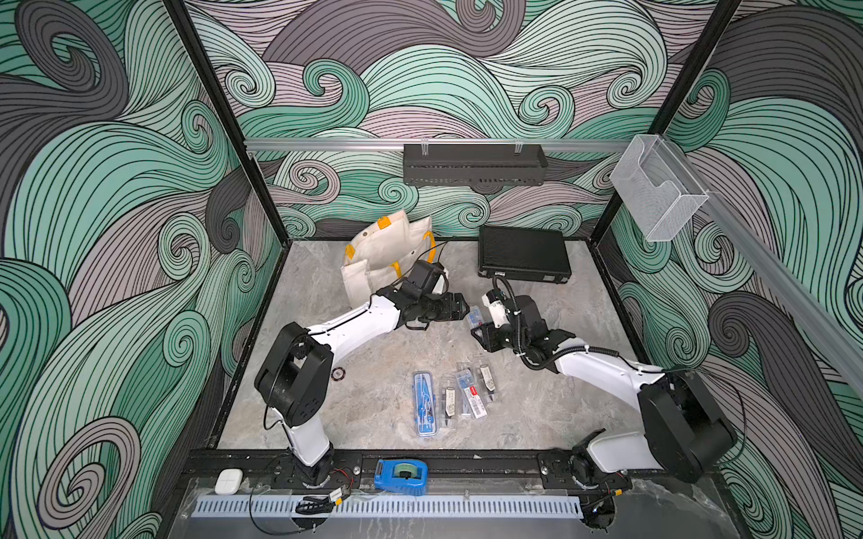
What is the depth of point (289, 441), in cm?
56.6
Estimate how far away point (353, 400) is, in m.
0.857
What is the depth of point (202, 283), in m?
0.828
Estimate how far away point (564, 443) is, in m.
0.796
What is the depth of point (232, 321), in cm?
95.4
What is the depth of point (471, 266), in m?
1.158
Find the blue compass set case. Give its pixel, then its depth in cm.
(424, 394), 85.2 cm
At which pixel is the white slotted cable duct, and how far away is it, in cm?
(202, 507), 71.0 cm
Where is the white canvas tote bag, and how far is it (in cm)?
(386, 251), 107.0 cm
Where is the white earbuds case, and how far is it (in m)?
(228, 482), 0.718 m
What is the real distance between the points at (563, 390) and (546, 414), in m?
0.086
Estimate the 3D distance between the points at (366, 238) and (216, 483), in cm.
68.4
